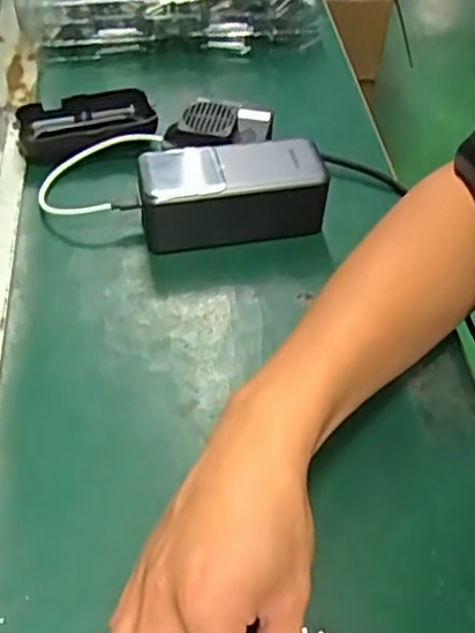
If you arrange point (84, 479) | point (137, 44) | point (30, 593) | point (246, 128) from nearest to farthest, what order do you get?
point (30, 593) → point (84, 479) → point (246, 128) → point (137, 44)

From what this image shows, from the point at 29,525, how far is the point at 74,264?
7.59 inches

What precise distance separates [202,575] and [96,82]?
1.695 feet

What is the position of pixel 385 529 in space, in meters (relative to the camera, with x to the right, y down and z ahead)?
(0.079, 0.115, 0.354)

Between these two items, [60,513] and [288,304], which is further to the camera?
[288,304]

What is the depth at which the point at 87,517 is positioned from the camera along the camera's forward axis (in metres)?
0.355

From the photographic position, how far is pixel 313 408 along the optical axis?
0.309 meters

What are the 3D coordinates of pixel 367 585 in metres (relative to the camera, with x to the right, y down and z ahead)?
(0.067, 0.139, 0.340)

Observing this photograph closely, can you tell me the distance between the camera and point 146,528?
0.354 meters

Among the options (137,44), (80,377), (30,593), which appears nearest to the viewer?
(30,593)

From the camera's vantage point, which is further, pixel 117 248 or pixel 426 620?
pixel 117 248

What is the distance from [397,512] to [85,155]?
1.157 feet

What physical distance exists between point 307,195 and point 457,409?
17.7 centimetres

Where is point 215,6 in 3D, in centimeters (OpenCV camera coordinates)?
(-2.1, -28.8, 63.2)

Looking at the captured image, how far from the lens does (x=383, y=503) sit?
362 mm

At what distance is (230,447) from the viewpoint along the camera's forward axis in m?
0.304

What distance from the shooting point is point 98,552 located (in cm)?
34.4

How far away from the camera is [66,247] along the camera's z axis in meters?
0.483

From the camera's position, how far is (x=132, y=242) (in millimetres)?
487

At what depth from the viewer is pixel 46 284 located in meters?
0.458

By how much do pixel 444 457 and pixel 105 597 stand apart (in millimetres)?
201

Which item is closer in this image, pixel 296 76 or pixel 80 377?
pixel 80 377

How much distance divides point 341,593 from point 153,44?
515 mm
